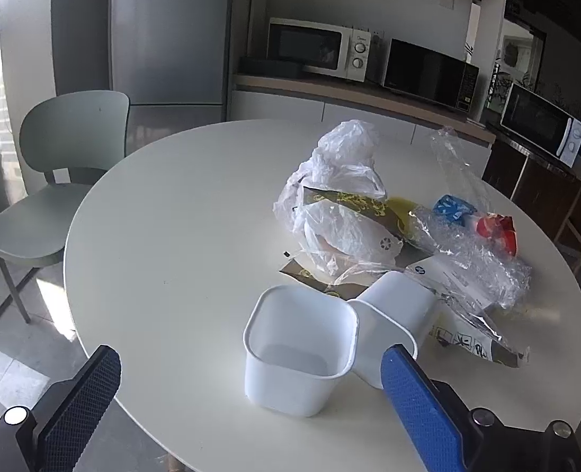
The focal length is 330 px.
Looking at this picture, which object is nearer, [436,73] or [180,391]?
[180,391]

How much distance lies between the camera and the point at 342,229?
26.8 cm

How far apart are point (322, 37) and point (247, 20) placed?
33.9cm

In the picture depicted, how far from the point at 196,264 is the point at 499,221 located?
1.097 feet

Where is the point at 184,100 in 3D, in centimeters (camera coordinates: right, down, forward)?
(-40.9, -55.1, 117.8)

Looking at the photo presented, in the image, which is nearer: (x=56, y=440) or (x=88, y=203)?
(x=56, y=440)

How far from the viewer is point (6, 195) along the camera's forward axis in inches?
48.27

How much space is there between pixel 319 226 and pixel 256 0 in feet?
4.809

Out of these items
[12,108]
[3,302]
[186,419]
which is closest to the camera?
[186,419]

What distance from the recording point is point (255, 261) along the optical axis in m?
0.301

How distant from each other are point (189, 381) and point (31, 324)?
1166mm

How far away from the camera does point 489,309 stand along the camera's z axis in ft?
0.825

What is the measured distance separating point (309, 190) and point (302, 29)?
1270mm

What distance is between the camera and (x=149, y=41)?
1.020 meters

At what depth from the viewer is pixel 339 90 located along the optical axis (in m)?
1.203

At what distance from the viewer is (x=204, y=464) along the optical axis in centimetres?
14.6

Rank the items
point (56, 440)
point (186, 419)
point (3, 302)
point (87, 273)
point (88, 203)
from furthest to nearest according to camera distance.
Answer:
point (3, 302), point (88, 203), point (87, 273), point (186, 419), point (56, 440)

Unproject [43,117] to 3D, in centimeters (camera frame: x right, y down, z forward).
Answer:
(-80.2, -41.8, 79.9)

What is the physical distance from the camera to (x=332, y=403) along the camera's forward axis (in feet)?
0.635

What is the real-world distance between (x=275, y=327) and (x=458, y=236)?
0.187 meters

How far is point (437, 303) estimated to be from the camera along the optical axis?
8.28 inches

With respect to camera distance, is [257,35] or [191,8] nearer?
[191,8]

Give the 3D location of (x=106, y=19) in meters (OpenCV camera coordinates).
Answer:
(-0.750, -0.970, 1.013)
